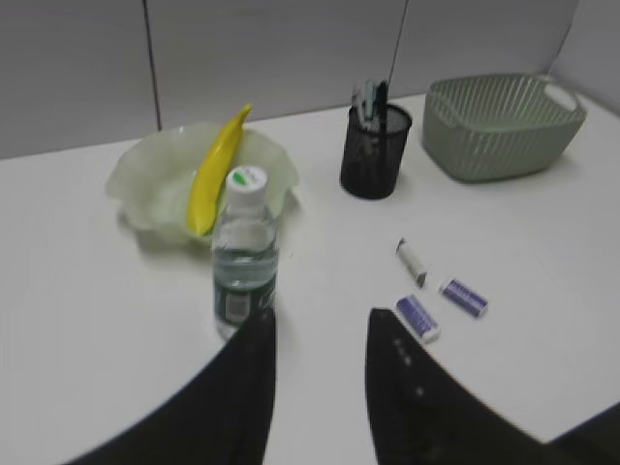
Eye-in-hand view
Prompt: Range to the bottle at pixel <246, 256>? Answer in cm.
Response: 39.4 centimeters

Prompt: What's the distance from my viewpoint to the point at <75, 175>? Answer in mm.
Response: 594 millimeters

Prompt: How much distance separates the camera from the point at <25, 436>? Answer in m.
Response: 0.365 meters

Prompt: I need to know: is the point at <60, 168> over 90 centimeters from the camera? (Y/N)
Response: N

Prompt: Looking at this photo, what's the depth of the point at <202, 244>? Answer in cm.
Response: 52.3 centimeters

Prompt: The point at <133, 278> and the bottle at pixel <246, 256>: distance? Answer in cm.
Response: 15.7 centimeters

